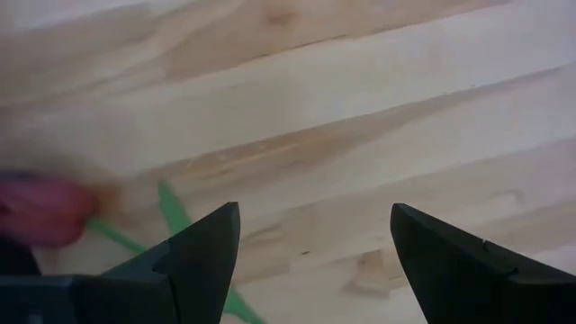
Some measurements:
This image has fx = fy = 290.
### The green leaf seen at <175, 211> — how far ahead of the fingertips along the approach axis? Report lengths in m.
~0.056 m

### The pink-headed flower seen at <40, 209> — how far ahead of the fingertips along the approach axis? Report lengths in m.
~0.033 m

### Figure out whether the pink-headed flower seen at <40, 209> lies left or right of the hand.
left

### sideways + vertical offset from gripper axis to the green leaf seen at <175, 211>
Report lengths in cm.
left: 7.8 cm / down: 3.0 cm

